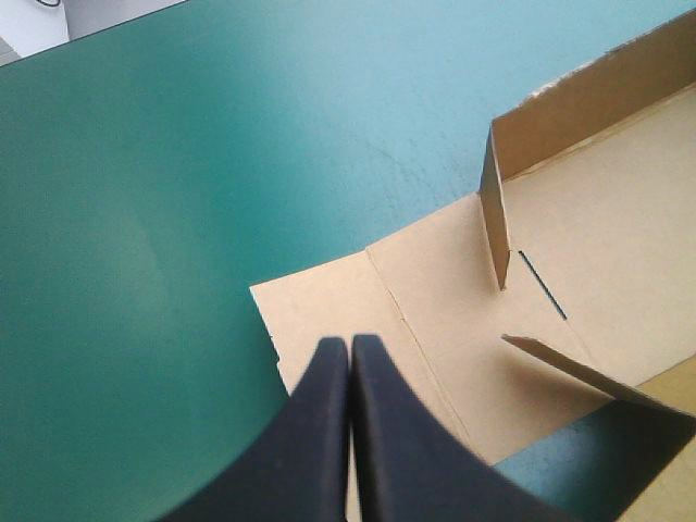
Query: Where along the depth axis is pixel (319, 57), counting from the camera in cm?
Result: About 51.4 cm.
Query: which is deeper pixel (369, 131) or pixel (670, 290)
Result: Pixel (369, 131).
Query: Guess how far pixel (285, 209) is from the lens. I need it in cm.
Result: About 46.0 cm.
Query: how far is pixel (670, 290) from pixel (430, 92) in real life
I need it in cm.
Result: About 24.6 cm.
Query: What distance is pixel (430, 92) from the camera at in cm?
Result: About 48.0 cm.
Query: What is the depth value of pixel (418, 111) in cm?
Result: About 47.6 cm.
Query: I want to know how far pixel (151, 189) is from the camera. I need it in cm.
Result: About 48.7 cm.
